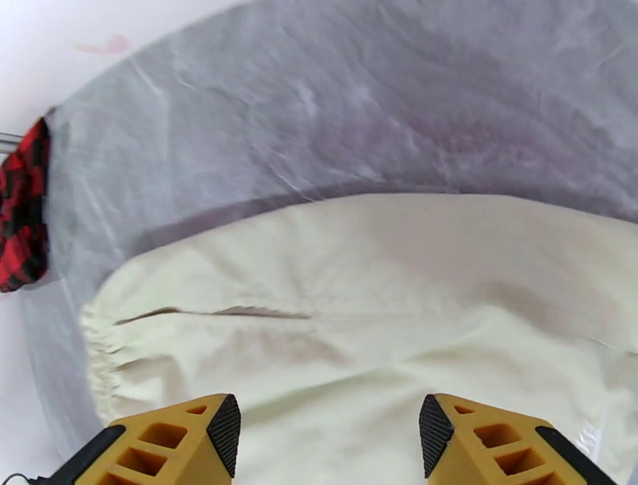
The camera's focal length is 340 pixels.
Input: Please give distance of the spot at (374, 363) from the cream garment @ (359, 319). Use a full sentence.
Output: The distance from the spot at (374, 363) to the cream garment @ (359, 319) is 2.4 cm.
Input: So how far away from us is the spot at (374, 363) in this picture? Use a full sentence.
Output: The distance between the lens and the spot at (374, 363) is 16.2 cm.
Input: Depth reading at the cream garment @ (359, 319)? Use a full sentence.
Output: The distance between the camera and the cream garment @ (359, 319) comes out to 16.5 cm.
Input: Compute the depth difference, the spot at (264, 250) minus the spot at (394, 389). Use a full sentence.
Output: The spot at (264, 250) is farther from the camera than the spot at (394, 389) by 2.5 cm.
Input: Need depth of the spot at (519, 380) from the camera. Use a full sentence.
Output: Along the camera's viewing axis, the spot at (519, 380) is 13.5 cm out.
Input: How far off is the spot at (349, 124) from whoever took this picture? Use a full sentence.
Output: From the lens, the spot at (349, 124) is about 16.5 cm away.
